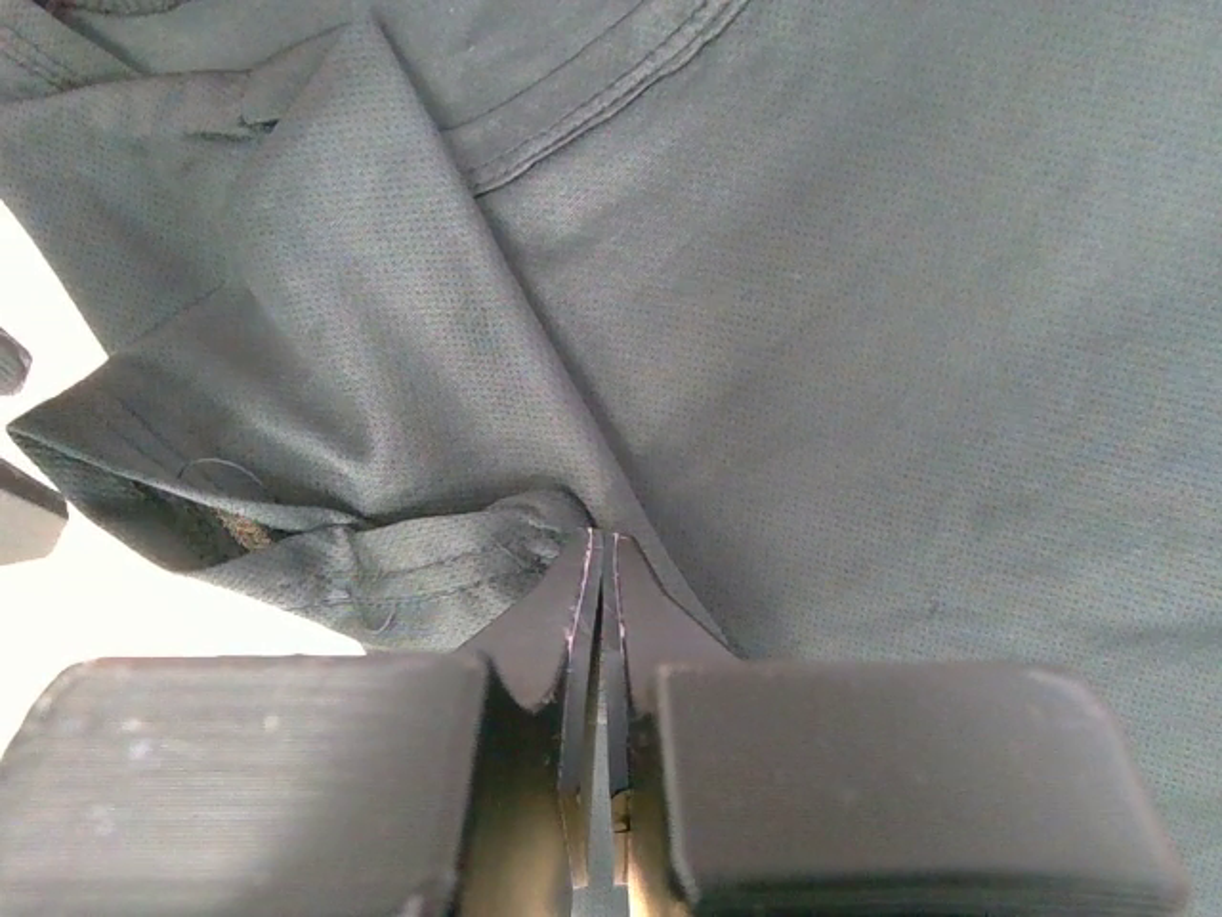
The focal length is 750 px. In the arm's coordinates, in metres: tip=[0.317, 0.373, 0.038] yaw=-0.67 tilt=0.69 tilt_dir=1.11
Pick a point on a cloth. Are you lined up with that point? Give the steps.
Cloth: at (829, 295)
Where the gripper would land if lowered vertically: (617, 519)
Gap right in the picture ≈ 0.043 m
Gap up in the picture ≈ 0.050 m
Picture right, in the arm's axes = (cos(yaw), sin(yaw)) = (cos(-0.67), sin(-0.67)) = (0.784, -0.621)
Picture up, in the arm's axes = (-sin(yaw), cos(yaw)) = (0.621, 0.784)
Move = gap right × picture right + gap up × picture up = 0.043 × (0.784, -0.621) + 0.050 × (0.621, 0.784) = (0.065, 0.012) m
Goal = tip + move = (0.317, 0.373) + (0.065, 0.012) = (0.382, 0.385) m
Length of the move = √(0.065² + 0.012²) = 0.066 m
Lined up (within 0.02 m)? 0.066 ≥ 0.02, so no
